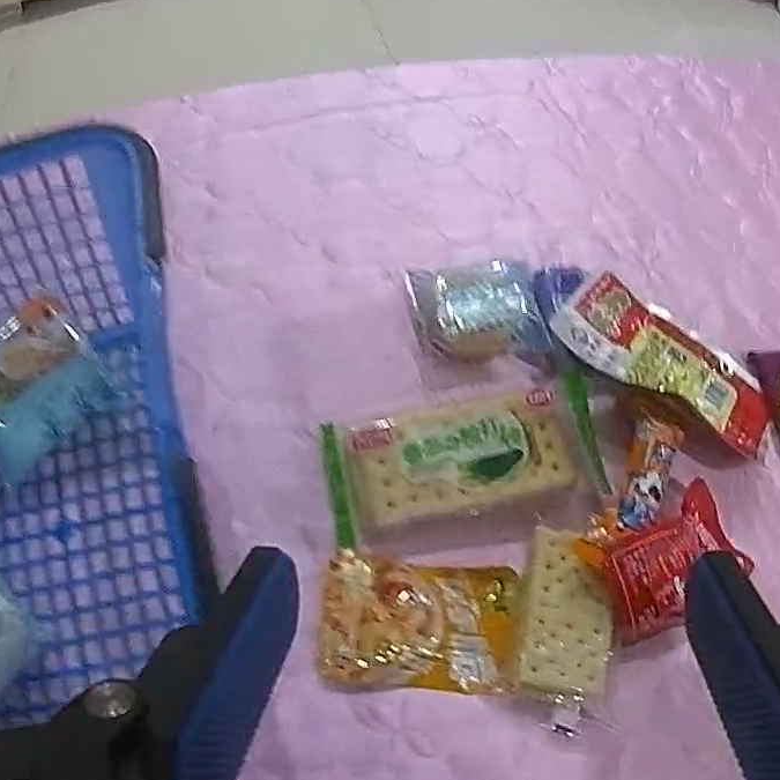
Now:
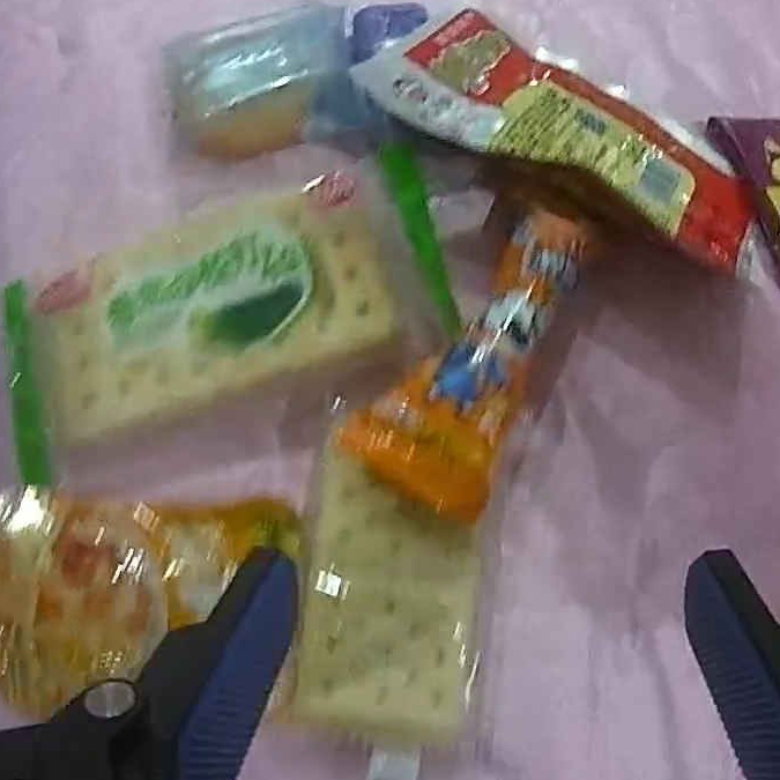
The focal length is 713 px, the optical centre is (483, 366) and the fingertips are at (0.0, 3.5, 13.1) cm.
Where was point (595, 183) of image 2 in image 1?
[681, 400]
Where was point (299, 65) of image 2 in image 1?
[510, 309]
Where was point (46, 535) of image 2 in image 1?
[368, 578]
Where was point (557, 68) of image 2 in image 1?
[659, 318]
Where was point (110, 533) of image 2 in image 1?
[407, 579]
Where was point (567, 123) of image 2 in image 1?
[665, 358]
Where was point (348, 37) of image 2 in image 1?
[531, 286]
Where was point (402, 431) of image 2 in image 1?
[601, 544]
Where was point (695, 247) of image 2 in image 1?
[734, 438]
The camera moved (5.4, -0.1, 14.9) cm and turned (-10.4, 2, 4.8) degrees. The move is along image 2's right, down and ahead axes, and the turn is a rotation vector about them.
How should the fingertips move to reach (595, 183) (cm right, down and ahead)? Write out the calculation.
In image 1: (681, 400)
Lens distortion: too large to triangulate
Depth ~ 20.4 cm
Right of the camera ~ 3.3 cm
Down from the camera ~ -5.4 cm
Offset = (right, down, depth) - fingertips = (3.3, -5.4, 20.4) - (0.0, 3.5, 13.1) = (3.3, -8.9, 7.3) cm
Between the fingers? no
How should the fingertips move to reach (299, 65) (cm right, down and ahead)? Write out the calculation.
In image 1: (510, 309)
Lens distortion: too large to triangulate
Depth ~ 21.3 cm
Right of the camera ~ -6.0 cm
Down from the camera ~ -9.9 cm
Offset = (right, down, depth) - fingertips = (-6.0, -9.9, 21.3) - (0.0, 3.5, 13.1) = (-6.0, -13.4, 8.2) cm
Between the fingers? no
